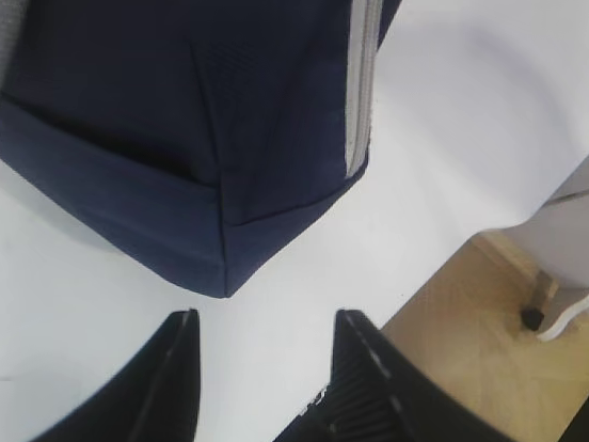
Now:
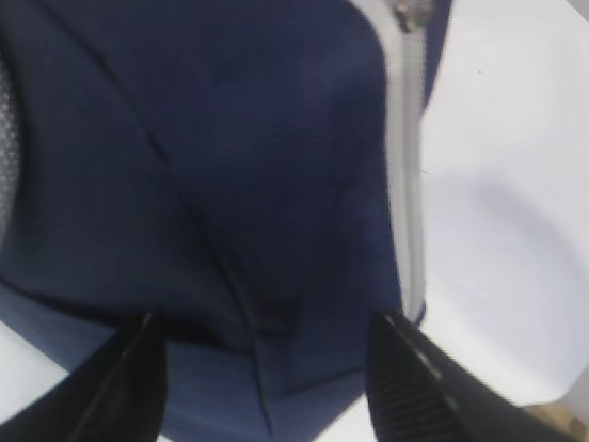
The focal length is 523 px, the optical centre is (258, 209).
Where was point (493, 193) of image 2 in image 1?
[473, 36]
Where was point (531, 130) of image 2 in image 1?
out of view
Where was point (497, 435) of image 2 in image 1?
on the gripper
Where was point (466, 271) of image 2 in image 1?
[441, 113]
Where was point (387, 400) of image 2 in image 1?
on the gripper
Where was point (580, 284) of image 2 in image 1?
[549, 124]
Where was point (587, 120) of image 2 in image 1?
out of view
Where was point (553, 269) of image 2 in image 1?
[524, 110]
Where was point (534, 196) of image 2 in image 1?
[512, 39]
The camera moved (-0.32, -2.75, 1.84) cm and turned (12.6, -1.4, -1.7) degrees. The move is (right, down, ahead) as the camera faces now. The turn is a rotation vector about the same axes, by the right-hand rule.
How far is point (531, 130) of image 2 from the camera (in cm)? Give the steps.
Match in image 1: out of view, so can't triangulate
Estimated depth: about 51.3 cm
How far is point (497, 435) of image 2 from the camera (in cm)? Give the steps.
Match in image 1: it moves with the camera, so can't triangulate
Estimated depth: about 7.1 cm
